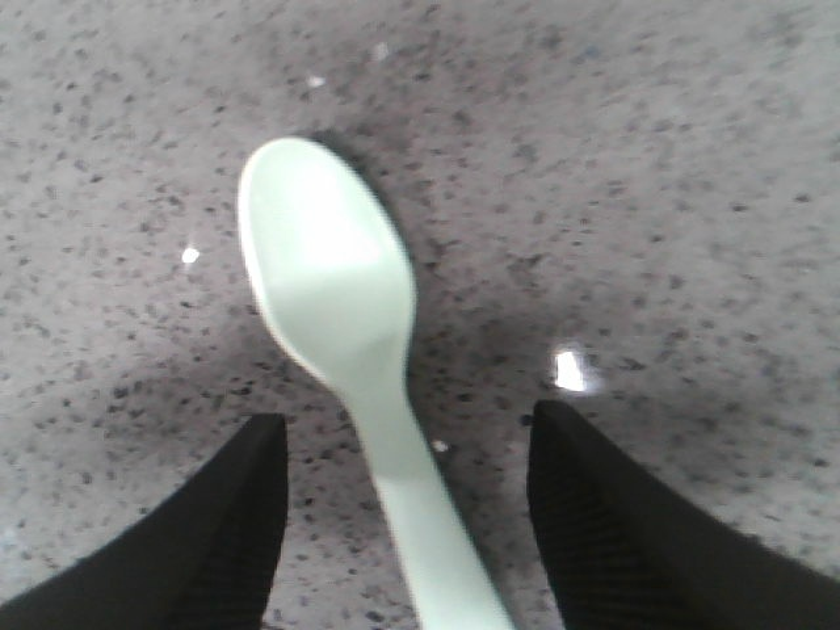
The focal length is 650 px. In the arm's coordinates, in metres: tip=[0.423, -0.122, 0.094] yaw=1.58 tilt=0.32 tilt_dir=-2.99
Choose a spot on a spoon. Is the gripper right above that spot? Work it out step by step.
Spoon: pixel (335, 276)
Spot straight below the gripper: (408, 429)
Error right in the image ≈ -0.015 m
Error up in the image ≈ 0.031 m
Image right, in the arm's axes = (cos(yaw), sin(yaw)) = (cos(1.58), sin(1.58)) = (-0.009, 1.000)
Image up, in the arm's axes = (-sin(yaw), cos(yaw)) = (-1.000, -0.009)
Move = error right * image right + error up * image up = -0.015 * (-0.009, 1.000) + 0.031 * (-1.000, -0.009) = (-0.031, -0.015) m
Goal = tip + move = (0.423, -0.122) + (-0.031, -0.015) = (0.392, -0.137) m
Distance to move = sqrt((-0.031)^2 + (-0.015)^2) = 0.034 m
Lined up (within 0.02 m)? 0.034 >= 0.02, so no
